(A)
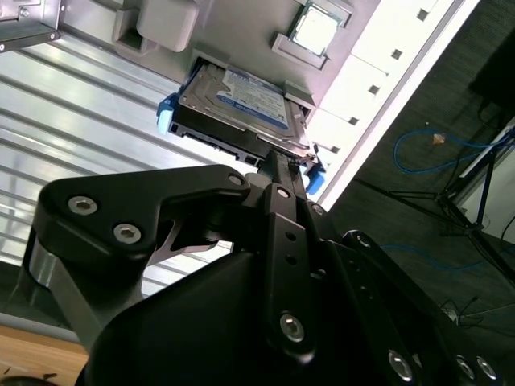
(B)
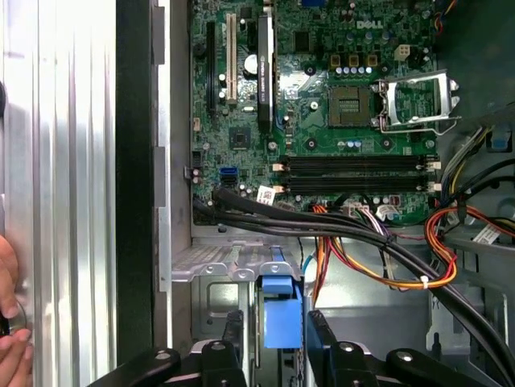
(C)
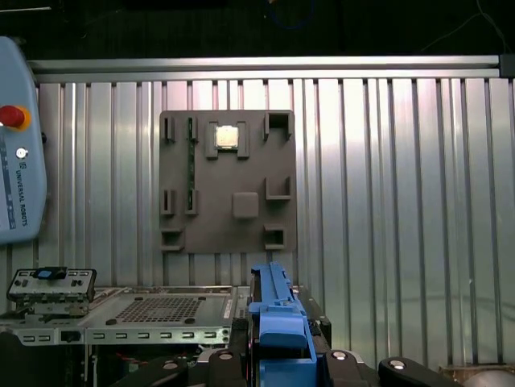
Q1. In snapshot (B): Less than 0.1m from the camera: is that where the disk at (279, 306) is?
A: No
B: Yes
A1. A

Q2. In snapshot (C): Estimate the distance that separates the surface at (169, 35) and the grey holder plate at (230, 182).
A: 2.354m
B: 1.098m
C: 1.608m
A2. B

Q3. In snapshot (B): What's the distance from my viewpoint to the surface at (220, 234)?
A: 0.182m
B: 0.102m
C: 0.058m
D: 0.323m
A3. D

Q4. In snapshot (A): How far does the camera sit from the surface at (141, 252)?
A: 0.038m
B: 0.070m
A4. B

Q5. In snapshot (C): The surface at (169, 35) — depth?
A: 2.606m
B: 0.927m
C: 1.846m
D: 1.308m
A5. D

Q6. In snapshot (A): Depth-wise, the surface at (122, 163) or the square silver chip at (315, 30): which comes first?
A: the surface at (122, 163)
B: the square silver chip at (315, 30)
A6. B

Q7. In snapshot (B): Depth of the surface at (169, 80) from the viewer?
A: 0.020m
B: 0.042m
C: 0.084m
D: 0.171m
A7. D

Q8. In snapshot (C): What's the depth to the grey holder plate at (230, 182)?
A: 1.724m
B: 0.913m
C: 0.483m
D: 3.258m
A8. C

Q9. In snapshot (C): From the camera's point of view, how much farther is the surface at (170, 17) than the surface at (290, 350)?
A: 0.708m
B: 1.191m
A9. B

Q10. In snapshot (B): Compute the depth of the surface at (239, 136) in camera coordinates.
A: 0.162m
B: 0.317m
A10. B

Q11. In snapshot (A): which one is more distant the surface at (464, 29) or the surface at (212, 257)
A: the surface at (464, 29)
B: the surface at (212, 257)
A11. A

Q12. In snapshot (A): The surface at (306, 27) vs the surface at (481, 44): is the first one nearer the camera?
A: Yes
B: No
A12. A

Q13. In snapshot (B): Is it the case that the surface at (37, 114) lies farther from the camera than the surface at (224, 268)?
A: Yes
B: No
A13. A

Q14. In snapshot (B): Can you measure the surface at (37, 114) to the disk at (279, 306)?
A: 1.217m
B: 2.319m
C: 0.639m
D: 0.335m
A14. D

